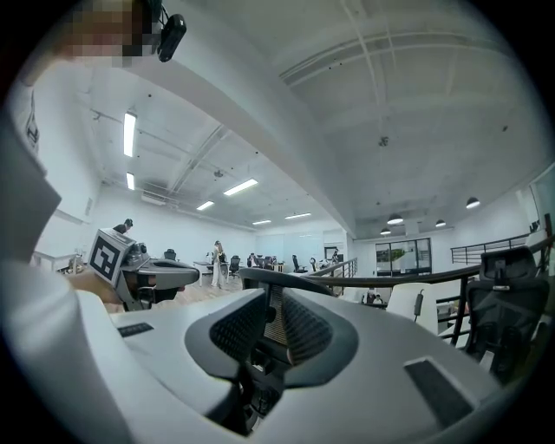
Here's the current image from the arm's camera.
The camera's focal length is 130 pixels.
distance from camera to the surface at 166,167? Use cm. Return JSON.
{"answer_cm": 290}
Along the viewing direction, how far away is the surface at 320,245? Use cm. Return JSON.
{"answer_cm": 544}
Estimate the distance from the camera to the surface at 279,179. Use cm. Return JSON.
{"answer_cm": 406}
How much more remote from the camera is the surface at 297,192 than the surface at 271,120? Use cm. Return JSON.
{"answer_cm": 390}
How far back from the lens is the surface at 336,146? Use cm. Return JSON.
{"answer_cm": 250}
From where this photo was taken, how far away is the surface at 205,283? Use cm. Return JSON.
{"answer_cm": 416}
